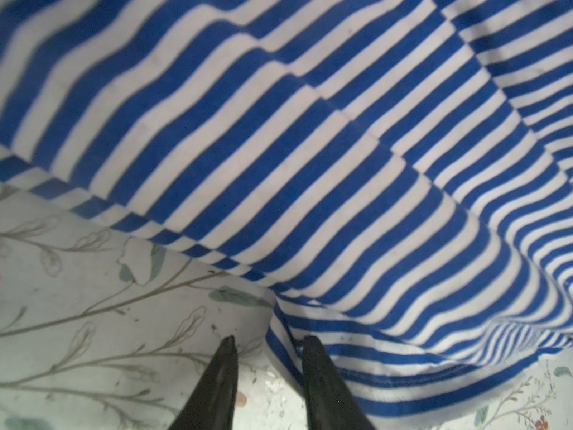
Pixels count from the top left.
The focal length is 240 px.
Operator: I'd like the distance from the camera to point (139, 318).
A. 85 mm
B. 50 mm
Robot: A
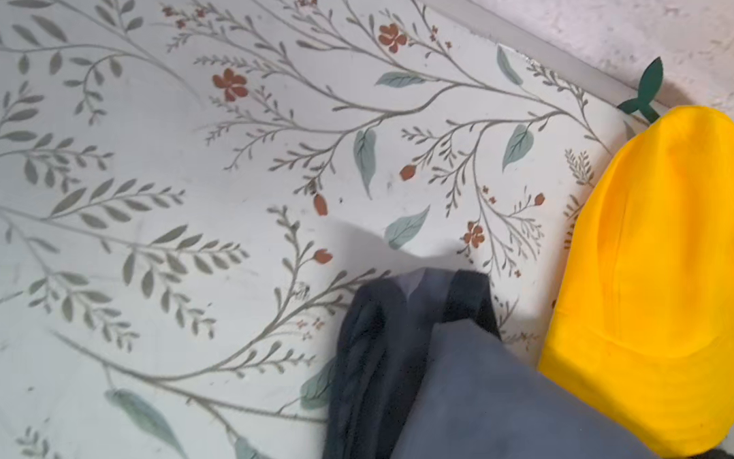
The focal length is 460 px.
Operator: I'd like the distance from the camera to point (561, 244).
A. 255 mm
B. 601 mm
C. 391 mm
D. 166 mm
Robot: A
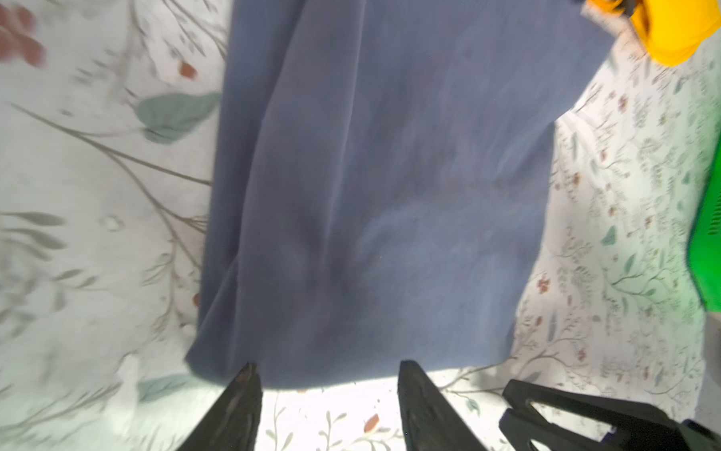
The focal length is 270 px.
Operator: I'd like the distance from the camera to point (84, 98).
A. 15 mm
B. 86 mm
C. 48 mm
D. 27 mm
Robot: B
